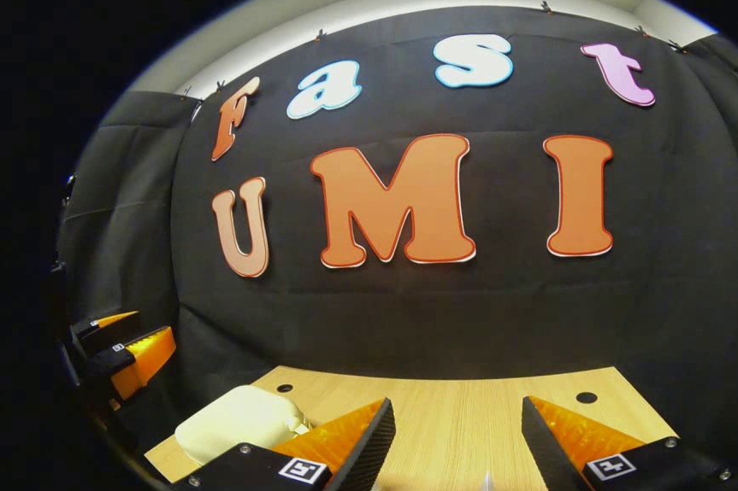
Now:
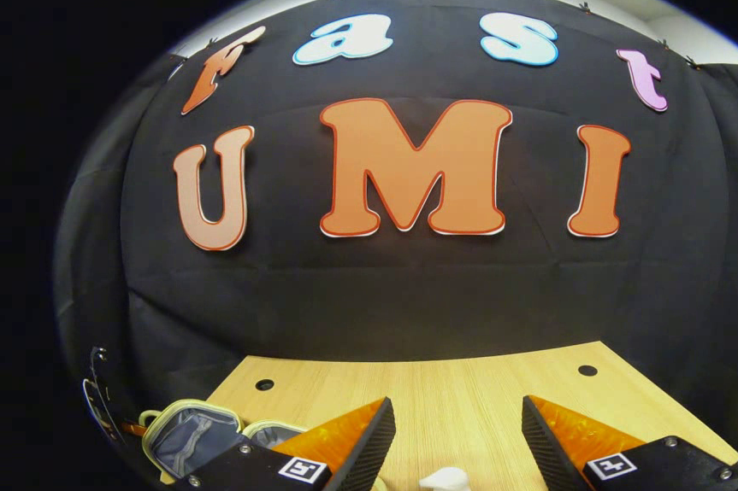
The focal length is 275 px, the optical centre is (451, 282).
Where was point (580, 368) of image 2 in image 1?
[579, 395]
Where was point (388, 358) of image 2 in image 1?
[390, 374]
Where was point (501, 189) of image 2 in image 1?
[468, 217]
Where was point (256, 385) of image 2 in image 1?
[278, 388]
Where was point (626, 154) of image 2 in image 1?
[608, 160]
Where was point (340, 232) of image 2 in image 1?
[337, 264]
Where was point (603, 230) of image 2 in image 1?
[592, 247]
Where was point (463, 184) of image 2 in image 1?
[431, 217]
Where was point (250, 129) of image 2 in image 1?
[262, 180]
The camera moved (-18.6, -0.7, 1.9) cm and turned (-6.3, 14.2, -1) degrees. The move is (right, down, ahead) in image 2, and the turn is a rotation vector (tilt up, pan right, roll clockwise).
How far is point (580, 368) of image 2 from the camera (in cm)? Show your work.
Same point in image 1: (579, 395)
Lens distortion: too large to triangulate
Depth ≈ 62.7 cm
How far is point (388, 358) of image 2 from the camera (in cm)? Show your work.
Same point in image 1: (390, 374)
Lens distortion: too large to triangulate
Depth ≈ 64.7 cm
